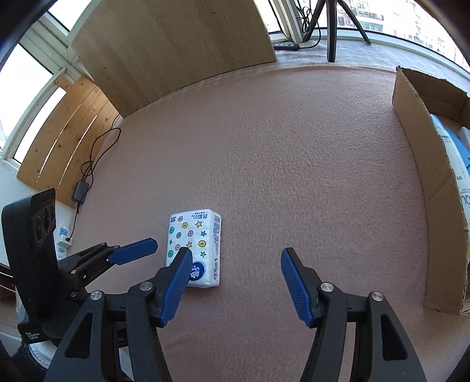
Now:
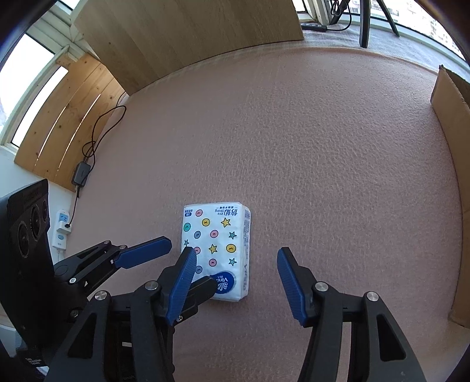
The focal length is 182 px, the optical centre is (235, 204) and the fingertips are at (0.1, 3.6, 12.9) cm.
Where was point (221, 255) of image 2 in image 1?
[194, 249]
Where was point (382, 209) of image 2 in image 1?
[333, 207]
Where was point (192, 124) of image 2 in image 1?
[177, 147]
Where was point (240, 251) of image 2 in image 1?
[209, 246]
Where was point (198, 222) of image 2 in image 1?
[179, 226]
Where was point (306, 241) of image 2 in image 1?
[266, 239]
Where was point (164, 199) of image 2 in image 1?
[154, 211]
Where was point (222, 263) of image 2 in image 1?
[195, 255]
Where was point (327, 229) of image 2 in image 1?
[283, 227]
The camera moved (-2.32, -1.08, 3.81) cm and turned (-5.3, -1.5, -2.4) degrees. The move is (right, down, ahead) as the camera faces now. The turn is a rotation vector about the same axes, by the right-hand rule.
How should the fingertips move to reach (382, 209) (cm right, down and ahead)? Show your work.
In image 1: (333, 207)
Lens distortion: too large to triangulate
Estimated depth ≈ 11.2 cm
Right of the camera ≈ 11.9 cm
Down from the camera ≈ 0.4 cm
From the fingertips = (right, down, depth) − fingertips = (11.9, 0.4, 11.2) − (0.1, 3.6, 12.9) = (11.8, -3.2, -1.7) cm
Between the fingers? no
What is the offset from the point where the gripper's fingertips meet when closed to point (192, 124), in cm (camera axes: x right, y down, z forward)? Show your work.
In image 1: (177, 147)
Lens distortion: small
Corrected for the turn = (177, 147) rotated by (5.3, 1.5, 2.4) degrees = (183, 126)
Parallax in x = 183 − 192 = -9 px, too small to triangulate
Estimated depth ≈ 23.5 cm
Right of the camera ≈ -6.2 cm
Down from the camera ≈ -11.3 cm
From the fingertips = (right, down, depth) − fingertips = (-6.2, -11.3, 23.5) − (0.1, 3.6, 12.9) = (-6.3, -14.9, 10.6) cm
Between the fingers? no
